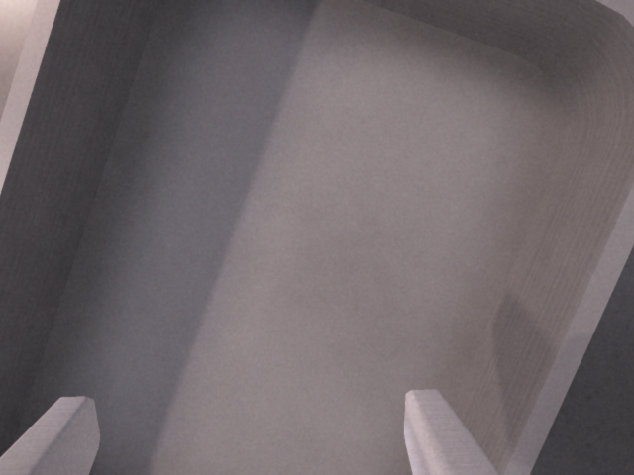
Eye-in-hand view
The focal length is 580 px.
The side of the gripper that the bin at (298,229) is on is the right.
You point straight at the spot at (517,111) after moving 89 millimetres to the right and 46 millimetres up.
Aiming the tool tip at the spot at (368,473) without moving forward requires 38 millimetres to the right and 88 millimetres down.
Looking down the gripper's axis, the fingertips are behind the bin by 108 millimetres.
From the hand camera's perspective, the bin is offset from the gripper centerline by 3 millimetres up.
